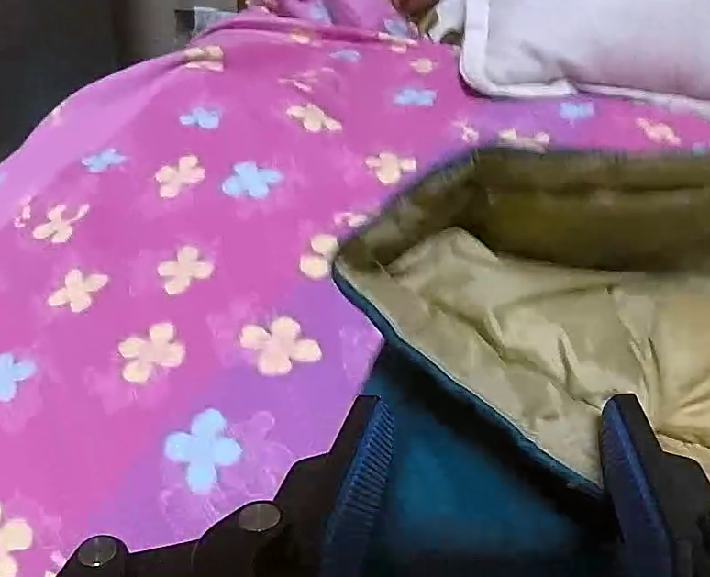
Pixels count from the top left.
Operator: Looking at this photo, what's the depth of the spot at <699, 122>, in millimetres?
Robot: about 468mm
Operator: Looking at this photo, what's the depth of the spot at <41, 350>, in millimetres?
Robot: about 293mm
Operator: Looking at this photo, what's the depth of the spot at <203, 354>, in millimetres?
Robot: about 288mm
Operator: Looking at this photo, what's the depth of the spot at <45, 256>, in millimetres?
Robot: about 355mm
